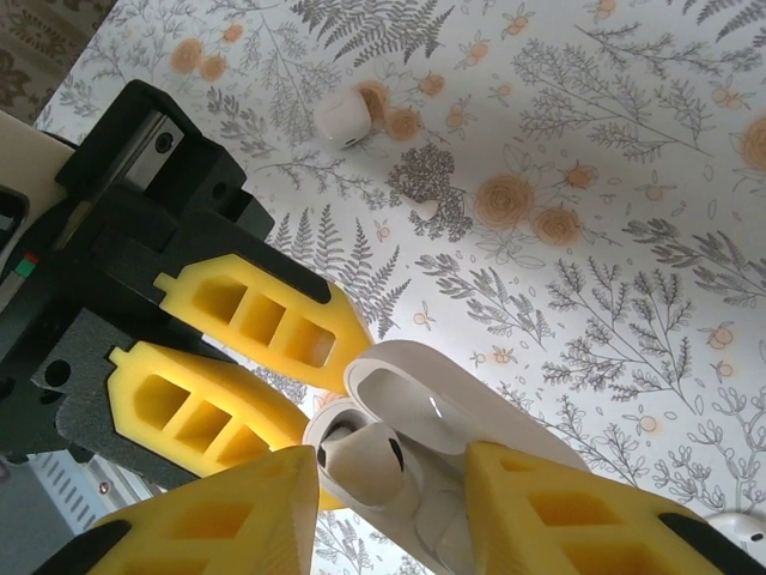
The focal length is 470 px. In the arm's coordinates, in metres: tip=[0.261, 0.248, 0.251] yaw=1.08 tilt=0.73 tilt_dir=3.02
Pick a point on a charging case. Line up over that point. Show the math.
Charging case: pixel (402, 383)
Going straight down, the gripper lands at: (395, 464)
Error right in the image: about 0.002 m
Error up in the image: about 0.016 m
Image right, in the arm's axes = (cos(yaw), sin(yaw)) = (cos(1.08), sin(1.08)) = (0.471, 0.882)
Image up, in the arm's axes = (-sin(yaw), cos(yaw)) = (-0.882, 0.471)
Move = error right * image right + error up * image up = 0.002 * (0.471, 0.882) + 0.016 * (-0.882, 0.471) = (-0.013, 0.009) m
New position = tip + move = (0.261, 0.248) + (-0.013, 0.009) = (0.248, 0.257) m
Length of the move = sqrt((-0.013)^2 + 0.009^2) = 0.016 m
Lined up already (within 0.02 m)? 0.016 < 0.02, so yes
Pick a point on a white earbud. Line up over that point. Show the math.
White earbud: pixel (746, 527)
Going straight down, the gripper lands at: (395, 464)
Error right in the image: about 0.132 m
Error up in the image: about -0.061 m
Image right, in the arm's axes = (cos(yaw), sin(yaw)) = (cos(1.08), sin(1.08)) = (0.471, 0.882)
Image up, in the arm's axes = (-sin(yaw), cos(yaw)) = (-0.882, 0.471)
Move = error right * image right + error up * image up = 0.132 * (0.471, 0.882) + (-0.061) * (-0.882, 0.471) = (0.116, 0.088) m
New position = tip + move = (0.261, 0.248) + (0.116, 0.088) = (0.377, 0.336) m
Length of the move = sqrt(0.116^2 + 0.088^2) = 0.146 m
Lined up already (within 0.02 m)? 0.146 >= 0.02, so no
